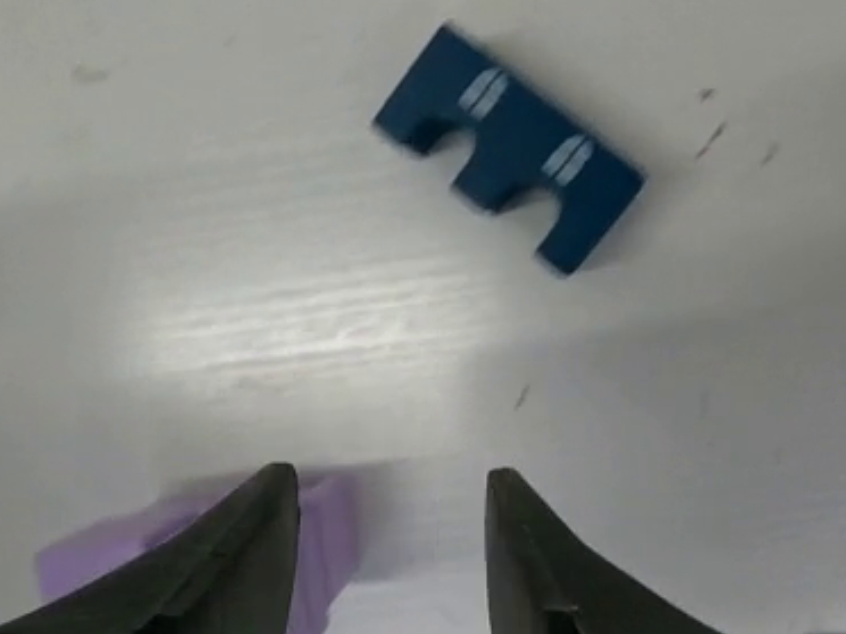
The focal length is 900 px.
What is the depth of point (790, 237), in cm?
22.2
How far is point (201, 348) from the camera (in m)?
0.256
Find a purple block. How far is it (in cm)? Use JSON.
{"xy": [328, 551], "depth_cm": 23.1}
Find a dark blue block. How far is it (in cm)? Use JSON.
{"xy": [531, 146], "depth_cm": 20.3}
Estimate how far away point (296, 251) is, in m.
0.247
